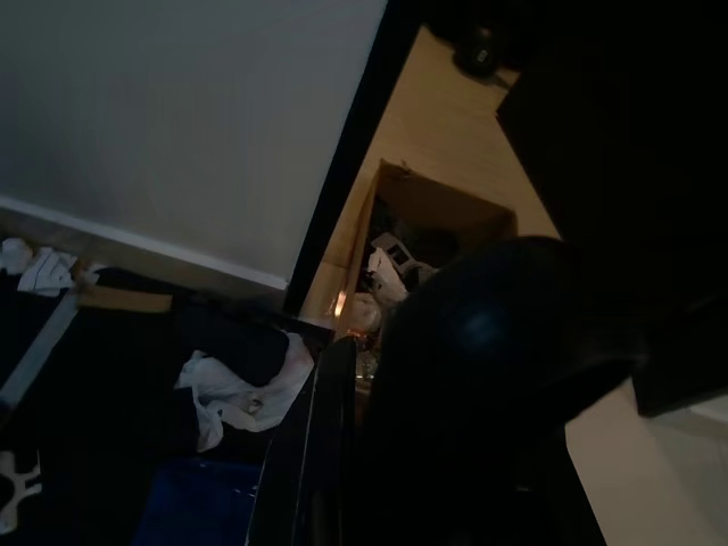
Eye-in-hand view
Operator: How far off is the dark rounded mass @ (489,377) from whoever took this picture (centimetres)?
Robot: 7.4cm.
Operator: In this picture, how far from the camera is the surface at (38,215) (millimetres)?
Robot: It's about 645mm away.
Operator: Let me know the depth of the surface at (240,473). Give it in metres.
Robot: 0.624m or so.
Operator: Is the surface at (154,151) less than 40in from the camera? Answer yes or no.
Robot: yes
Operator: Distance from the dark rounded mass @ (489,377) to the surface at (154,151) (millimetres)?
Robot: Looks like 544mm.
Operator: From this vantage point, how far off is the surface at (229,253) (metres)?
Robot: Close to 0.677m.
